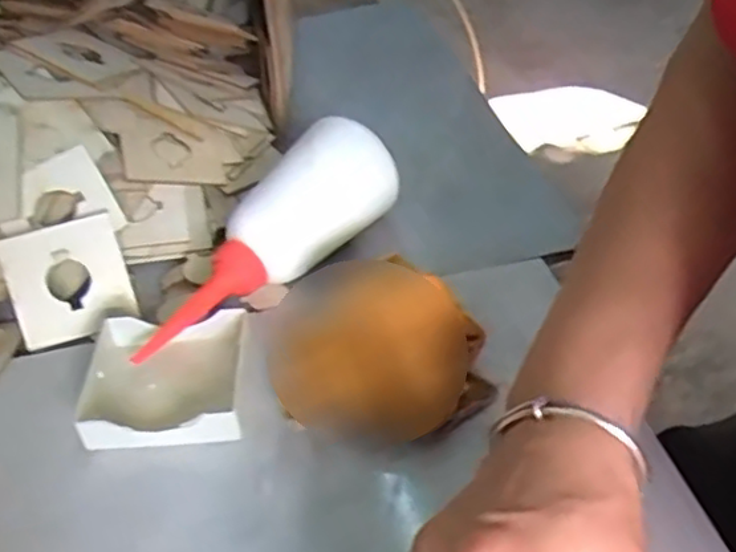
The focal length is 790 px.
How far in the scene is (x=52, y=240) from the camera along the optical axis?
1.415 ft

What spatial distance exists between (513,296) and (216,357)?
0.551 feet

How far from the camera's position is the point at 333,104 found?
0.59 metres

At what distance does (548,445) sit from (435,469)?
88 millimetres

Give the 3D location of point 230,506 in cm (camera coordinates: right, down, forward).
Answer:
(-5.9, 9.8, 33.6)

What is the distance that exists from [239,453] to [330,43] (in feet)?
1.46

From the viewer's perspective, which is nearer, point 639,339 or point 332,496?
point 639,339

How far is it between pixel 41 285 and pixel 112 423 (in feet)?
0.38

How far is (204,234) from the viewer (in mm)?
481

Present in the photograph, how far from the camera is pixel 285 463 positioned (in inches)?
13.72

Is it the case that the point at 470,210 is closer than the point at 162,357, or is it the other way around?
the point at 162,357

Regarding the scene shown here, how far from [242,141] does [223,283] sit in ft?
0.46

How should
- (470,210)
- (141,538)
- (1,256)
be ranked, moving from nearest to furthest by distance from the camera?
(141,538) → (1,256) → (470,210)

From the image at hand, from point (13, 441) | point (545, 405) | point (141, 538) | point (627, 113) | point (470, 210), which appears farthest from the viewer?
point (627, 113)

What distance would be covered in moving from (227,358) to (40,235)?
0.13m

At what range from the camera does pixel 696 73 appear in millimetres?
334

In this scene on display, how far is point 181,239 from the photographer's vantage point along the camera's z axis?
47.5 cm

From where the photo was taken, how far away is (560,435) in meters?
0.27

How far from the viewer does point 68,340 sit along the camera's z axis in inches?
17.02

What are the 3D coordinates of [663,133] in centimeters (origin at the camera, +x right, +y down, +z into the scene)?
(12.2, -5.9, 33.3)

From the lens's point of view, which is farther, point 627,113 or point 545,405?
point 627,113

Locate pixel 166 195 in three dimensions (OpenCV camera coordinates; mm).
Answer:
(-125, -50, 488)

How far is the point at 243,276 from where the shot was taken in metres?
0.42
